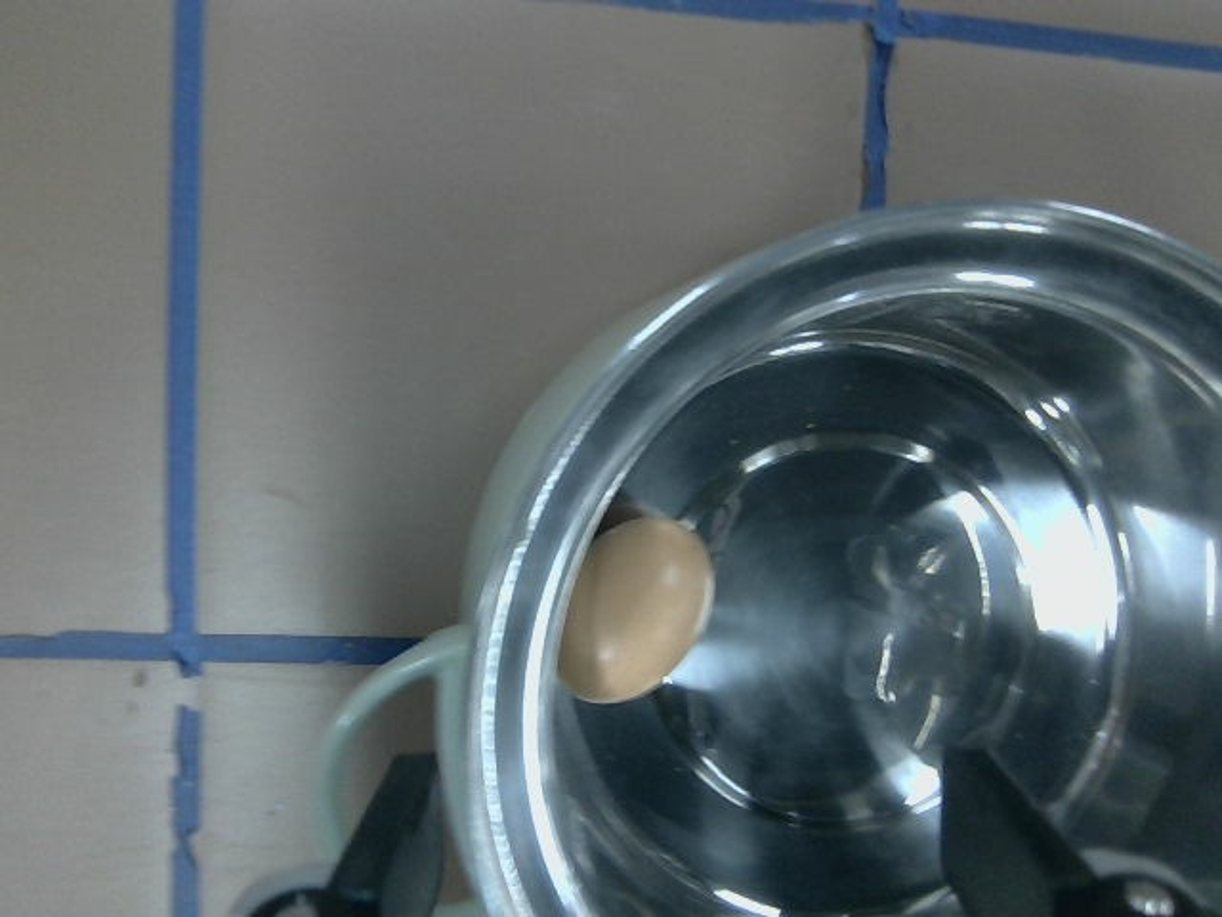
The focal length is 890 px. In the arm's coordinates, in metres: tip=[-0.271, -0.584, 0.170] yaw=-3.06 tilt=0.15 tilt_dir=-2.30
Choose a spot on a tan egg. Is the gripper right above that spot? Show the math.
Tan egg: pixel (642, 591)
Spot straight below the gripper: (628, 665)
Offset right in the image: about 0.005 m
Offset up in the image: about 0.020 m
Image right, in the arm's axes = (cos(yaw), sin(yaw)) = (cos(-3.06), sin(-3.06)) = (-0.997, -0.082)
Image up, in the arm's axes = (-sin(yaw), cos(yaw)) = (0.082, -0.997)
Move = offset right * image right + offset up * image up = 0.005 * (-0.997, -0.082) + 0.020 * (0.082, -0.997) = (-0.003, -0.020) m
Goal = tip + move = (-0.271, -0.584) + (-0.003, -0.020) = (-0.274, -0.604) m
Distance to move = sqrt((-0.003)^2 + (-0.020)^2) = 0.02022 m
Lined up (within 0.02 m)? 0.02022 >= 0.02, so no
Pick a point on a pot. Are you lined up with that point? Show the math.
Pot: pixel (930, 425)
Spot straight below the gripper: (628, 665)
Offset right in the image: about 0.105 m
Offset up in the image: about 0.067 m
Image right, in the arm's axes = (cos(yaw), sin(yaw)) = (cos(-3.06), sin(-3.06)) = (-0.997, -0.082)
Image up, in the arm's axes = (-sin(yaw), cos(yaw)) = (0.082, -0.997)
Move = offset right * image right + offset up * image up = 0.105 * (-0.997, -0.082) + 0.067 * (0.082, -0.997) = (-0.099, -0.075) m
Goal = tip + move = (-0.271, -0.584) + (-0.099, -0.075) = (-0.370, -0.659) m
Distance to move = sqrt((-0.099)^2 + (-0.075)^2) = 0.124 m
Lined up (within 0.02 m)? 0.124 >= 0.02, so no
